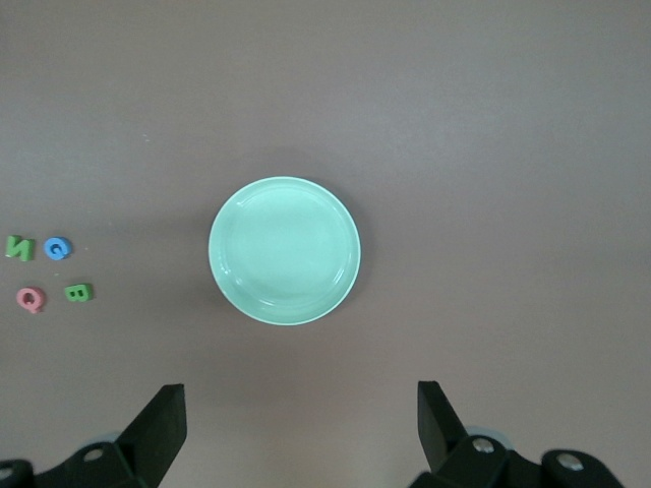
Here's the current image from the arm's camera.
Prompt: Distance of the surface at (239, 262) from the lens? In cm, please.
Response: 53.6 cm or so.

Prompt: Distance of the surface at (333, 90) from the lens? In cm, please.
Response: 49.7 cm or so.

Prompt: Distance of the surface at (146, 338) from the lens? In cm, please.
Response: 57.0 cm or so.

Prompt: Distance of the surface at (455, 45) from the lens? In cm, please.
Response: 48.1 cm or so.

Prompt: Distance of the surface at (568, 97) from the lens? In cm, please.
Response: 48.8 cm or so.

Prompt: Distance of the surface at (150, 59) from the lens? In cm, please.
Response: 49.7 cm or so.

